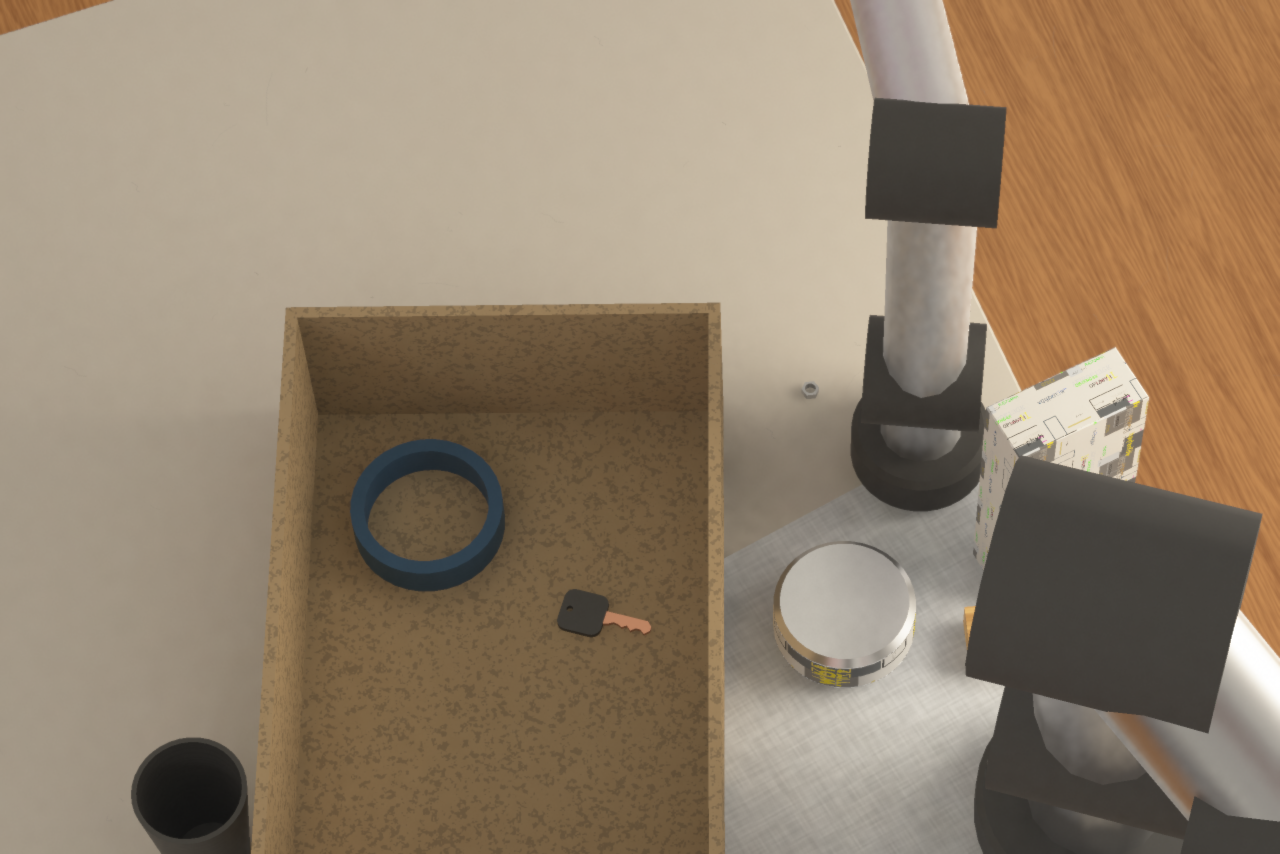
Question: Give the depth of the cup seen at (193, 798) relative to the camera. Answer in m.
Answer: 2.21

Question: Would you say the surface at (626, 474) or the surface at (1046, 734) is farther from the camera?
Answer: surface at (626, 474)

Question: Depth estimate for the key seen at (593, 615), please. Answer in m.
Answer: 2.29

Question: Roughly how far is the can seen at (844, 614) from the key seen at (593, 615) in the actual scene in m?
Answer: 0.15

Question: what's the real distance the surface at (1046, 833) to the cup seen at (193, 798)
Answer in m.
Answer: 0.49

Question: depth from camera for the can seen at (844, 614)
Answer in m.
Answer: 2.25

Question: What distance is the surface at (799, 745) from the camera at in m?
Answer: 2.25

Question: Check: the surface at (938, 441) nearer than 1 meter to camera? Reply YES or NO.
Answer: NO.

